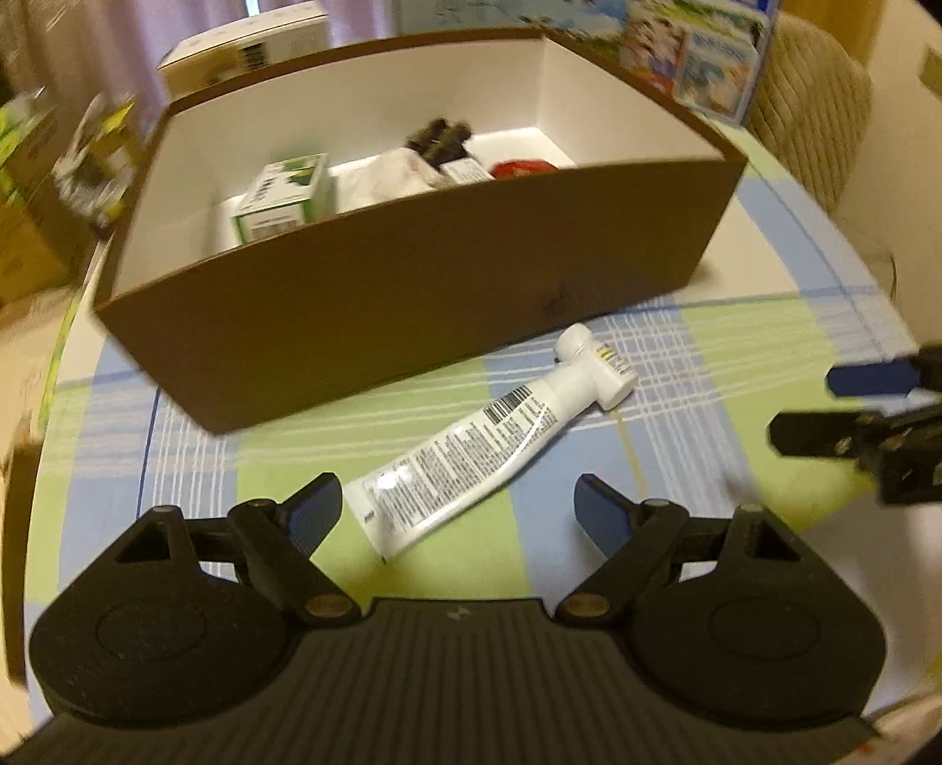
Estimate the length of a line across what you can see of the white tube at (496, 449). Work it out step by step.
Physical size ≈ 4.0 cm
Opposite edges: (470, 413), (514, 475)
Apparent size = √((514 − 470)² + (475 − 413)²) = 76 px
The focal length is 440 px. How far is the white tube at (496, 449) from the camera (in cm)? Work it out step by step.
Depth = focal length × physical size ÷ apparent size = 440 × 4.0 ÷ 76 = 23.2 cm
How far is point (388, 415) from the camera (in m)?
0.24
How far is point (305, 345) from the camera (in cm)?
19.7
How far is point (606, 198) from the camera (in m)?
0.19
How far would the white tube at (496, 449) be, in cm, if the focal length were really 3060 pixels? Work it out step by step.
Depth = focal length × physical size ÷ apparent size = 3060 × 4.0 ÷ 76 = 161.1 cm
